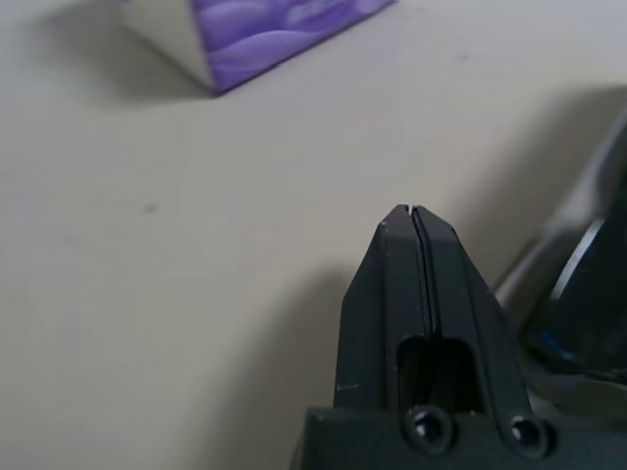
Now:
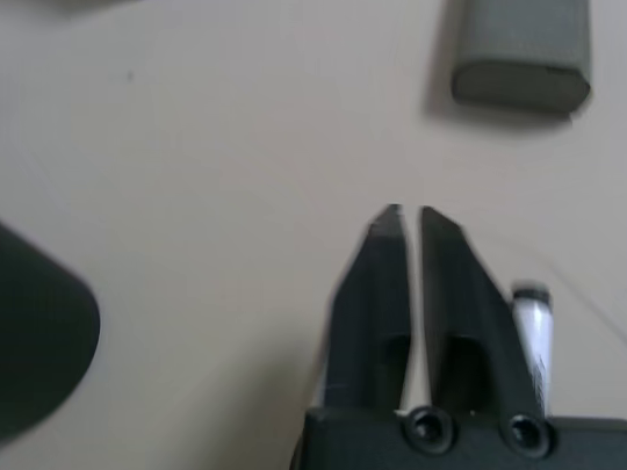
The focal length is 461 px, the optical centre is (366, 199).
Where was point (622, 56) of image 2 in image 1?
out of view
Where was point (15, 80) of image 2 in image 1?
[29, 166]
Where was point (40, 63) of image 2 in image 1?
[67, 151]
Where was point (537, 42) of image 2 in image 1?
out of view
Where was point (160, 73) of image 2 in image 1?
[194, 207]
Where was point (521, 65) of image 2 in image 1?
out of view
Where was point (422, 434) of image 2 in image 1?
on the gripper
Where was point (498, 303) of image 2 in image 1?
on the gripper
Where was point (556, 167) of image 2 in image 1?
out of view
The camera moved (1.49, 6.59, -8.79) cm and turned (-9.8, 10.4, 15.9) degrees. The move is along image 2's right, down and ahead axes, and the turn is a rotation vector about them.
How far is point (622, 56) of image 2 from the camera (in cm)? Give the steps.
Match in image 1: out of view, so can't triangulate
Depth by eye ≈ 24.9 cm
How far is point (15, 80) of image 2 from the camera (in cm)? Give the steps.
Match in image 1: (29, 166)
Lens distortion: small
With the camera's turn undone = (29, 166) rotated by (9.8, -10.4, -15.9) degrees = (-132, 199)
Parallax in x = -132 - 15 = -147 px
Pixels from centre = -132 - 366 = -498 px
Depth = (focal length × move right - pixels from centre × move ahead) / parallax = (461 × 1.49 - (-498) × (-8.79)) / (-147) = (686.89 - 4377.42) / (-147) = -3690.53 / (-147) = 25.1 cm
